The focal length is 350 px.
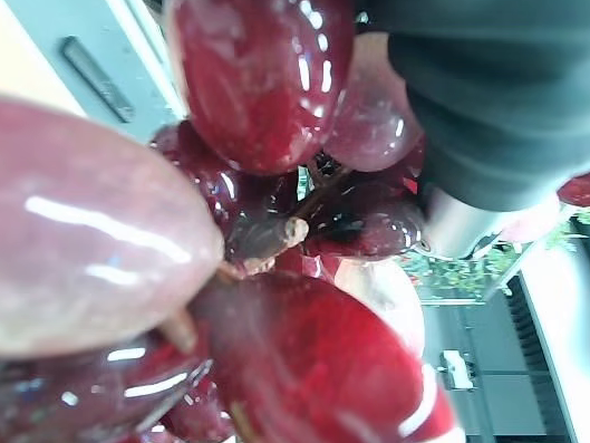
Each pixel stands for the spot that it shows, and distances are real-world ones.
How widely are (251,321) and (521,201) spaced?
0.201ft

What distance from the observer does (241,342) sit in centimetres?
6.7

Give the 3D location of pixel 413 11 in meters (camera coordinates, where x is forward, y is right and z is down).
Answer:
(0.053, 0.018, -0.032)

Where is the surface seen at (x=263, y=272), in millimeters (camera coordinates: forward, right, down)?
(75, -7, 11)

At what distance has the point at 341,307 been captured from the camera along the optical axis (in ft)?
0.219

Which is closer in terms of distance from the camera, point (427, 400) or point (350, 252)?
point (427, 400)

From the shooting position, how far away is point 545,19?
0.147 feet

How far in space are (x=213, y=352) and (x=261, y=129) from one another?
1.75 inches

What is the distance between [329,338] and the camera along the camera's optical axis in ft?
0.204

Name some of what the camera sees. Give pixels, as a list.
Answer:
- grapes (262, 83)

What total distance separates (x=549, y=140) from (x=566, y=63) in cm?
1.4

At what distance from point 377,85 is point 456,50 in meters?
0.019

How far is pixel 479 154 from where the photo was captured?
64 mm

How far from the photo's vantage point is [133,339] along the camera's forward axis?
0.205ft

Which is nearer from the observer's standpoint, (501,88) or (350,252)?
(501,88)

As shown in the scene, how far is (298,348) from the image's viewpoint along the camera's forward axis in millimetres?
62

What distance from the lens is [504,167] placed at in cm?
6.4
